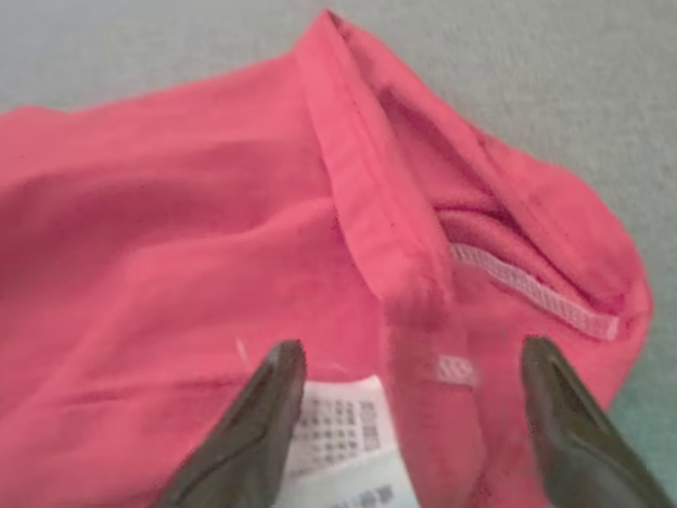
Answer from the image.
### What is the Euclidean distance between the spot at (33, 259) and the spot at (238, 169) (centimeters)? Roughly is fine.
6

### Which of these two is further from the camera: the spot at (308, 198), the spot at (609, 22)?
spot at (609, 22)

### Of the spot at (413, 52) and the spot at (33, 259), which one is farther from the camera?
spot at (413, 52)

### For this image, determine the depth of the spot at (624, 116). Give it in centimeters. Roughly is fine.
19

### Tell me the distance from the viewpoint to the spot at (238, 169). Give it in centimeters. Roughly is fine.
16

